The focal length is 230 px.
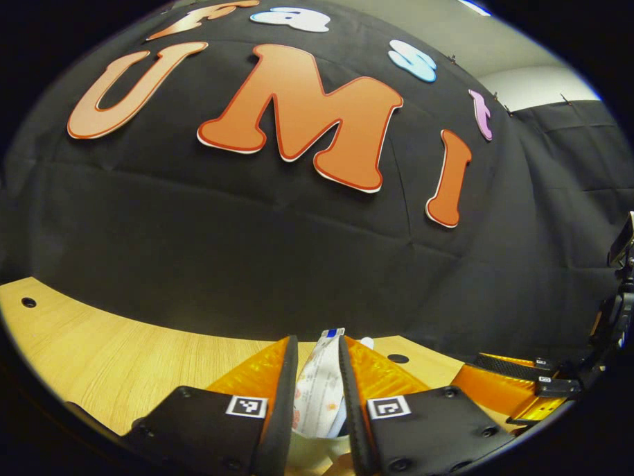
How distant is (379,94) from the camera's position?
1.358 feet

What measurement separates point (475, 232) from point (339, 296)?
0.565m

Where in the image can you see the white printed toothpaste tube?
(317, 392)

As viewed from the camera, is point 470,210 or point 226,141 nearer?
point 226,141

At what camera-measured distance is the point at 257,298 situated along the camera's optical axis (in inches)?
16.67

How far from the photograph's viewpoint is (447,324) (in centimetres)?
66.1

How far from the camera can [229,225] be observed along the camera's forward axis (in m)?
0.371

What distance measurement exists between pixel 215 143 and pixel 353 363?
393 mm

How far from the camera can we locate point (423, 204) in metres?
0.523

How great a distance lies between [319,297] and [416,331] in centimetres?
41.7

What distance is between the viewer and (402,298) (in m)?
0.567

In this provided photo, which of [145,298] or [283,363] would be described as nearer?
[283,363]

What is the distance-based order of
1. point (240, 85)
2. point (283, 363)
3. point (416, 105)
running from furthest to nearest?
point (416, 105)
point (240, 85)
point (283, 363)

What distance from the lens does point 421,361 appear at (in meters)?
0.446

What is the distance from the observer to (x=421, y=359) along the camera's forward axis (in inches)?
18.14

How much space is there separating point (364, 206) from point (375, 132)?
0.631 feet

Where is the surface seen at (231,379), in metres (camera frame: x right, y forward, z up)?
(-0.040, 0.078, -0.075)

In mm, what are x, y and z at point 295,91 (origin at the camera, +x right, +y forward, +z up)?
(-42, 347, 329)
